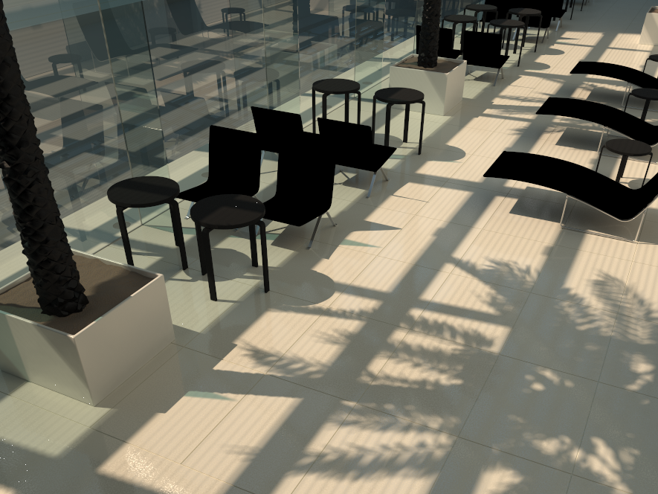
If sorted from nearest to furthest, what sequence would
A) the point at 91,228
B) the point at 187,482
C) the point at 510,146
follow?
the point at 187,482, the point at 91,228, the point at 510,146

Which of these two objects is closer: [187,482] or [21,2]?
[187,482]

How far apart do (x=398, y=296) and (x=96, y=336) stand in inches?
112

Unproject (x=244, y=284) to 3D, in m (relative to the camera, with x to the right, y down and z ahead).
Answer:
(-0.84, 0.37, 6.47)

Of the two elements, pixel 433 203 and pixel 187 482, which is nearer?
pixel 187 482

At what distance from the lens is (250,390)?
5.02 m

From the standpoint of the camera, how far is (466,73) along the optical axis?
1370cm

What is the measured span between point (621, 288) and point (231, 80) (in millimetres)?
5310

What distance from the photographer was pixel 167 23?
7502 millimetres

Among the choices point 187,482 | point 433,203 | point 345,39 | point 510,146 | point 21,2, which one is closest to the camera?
point 187,482

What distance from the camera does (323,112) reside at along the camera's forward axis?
972 centimetres

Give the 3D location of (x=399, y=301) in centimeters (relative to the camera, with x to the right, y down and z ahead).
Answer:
(67, 52, 620)

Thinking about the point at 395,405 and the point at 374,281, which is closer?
the point at 395,405

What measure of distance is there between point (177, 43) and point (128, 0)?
49.3 inches

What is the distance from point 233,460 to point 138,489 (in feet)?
2.15

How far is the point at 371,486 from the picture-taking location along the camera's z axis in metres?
4.13

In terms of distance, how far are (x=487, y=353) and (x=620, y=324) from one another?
1386mm

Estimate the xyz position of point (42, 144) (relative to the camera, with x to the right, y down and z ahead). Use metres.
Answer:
(-2.60, -0.90, 6.25)

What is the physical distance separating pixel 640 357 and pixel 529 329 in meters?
0.95

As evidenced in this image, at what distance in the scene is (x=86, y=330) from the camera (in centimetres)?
465

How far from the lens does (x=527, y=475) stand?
421cm

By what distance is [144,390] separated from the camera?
198 inches

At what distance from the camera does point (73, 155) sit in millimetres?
6594
